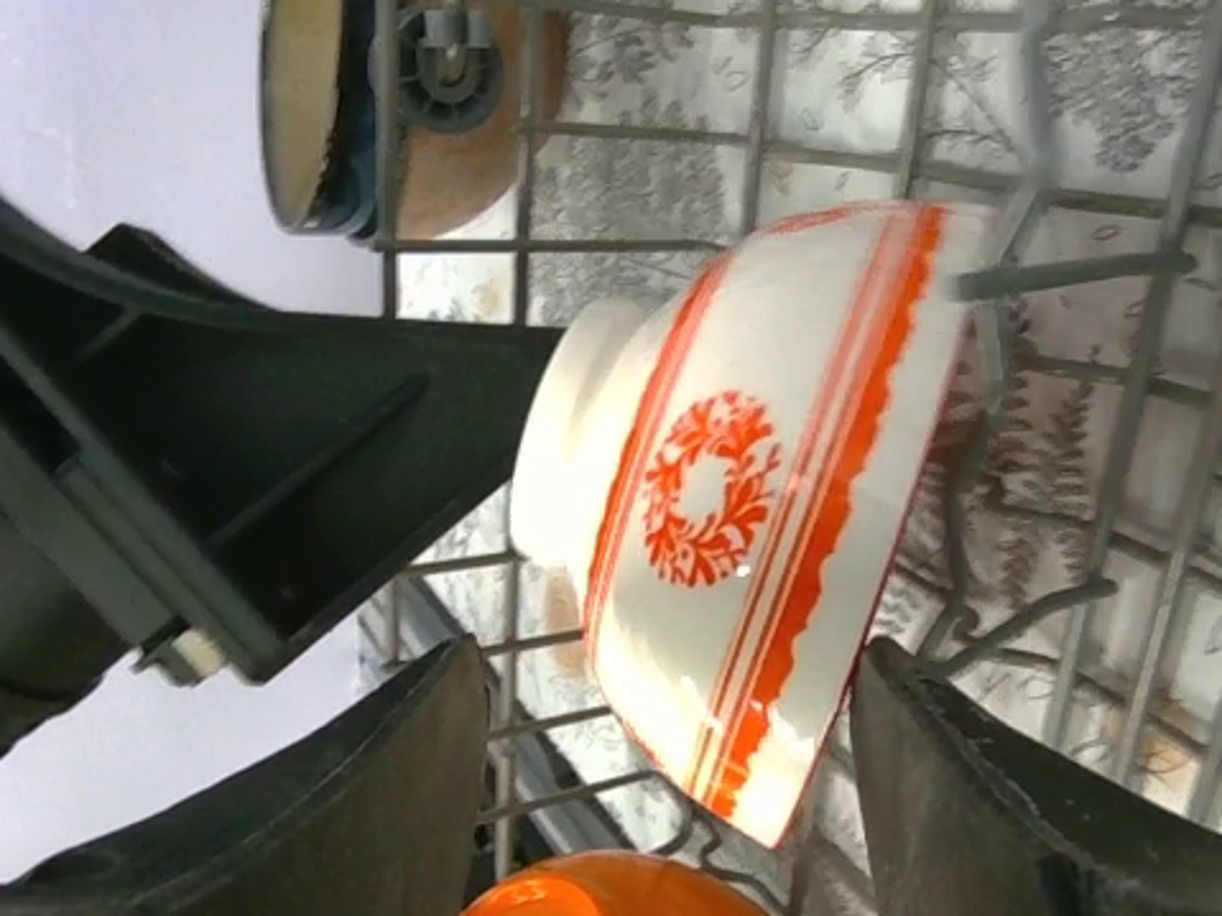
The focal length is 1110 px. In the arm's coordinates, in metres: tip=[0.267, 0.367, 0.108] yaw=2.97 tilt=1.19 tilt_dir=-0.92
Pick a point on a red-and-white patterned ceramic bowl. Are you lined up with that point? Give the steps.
Red-and-white patterned ceramic bowl: at (730, 422)
Where the gripper would land if lowered straight down: (699, 654)
Error right in the picture: about -0.001 m
Error up in the picture: about 0.031 m
Picture right, in the arm's axes = (cos(yaw), sin(yaw)) = (cos(2.97), sin(2.97)) = (-0.985, 0.171)
Picture up, in the arm's axes = (-sin(yaw), cos(yaw)) = (-0.171, -0.985)
Move = error right * picture right + error up * picture up = -0.001 * (-0.985, 0.171) + 0.031 * (-0.171, -0.985) = (-0.004, -0.031) m
New position = tip + move = (0.267, 0.367) + (-0.004, -0.031) = (0.263, 0.336) m
Length of the move = sqrt((-0.004)^2 + (-0.031)^2) = 0.031 m
Lined up (within 0.02 m)? 0.031 >= 0.02, so no
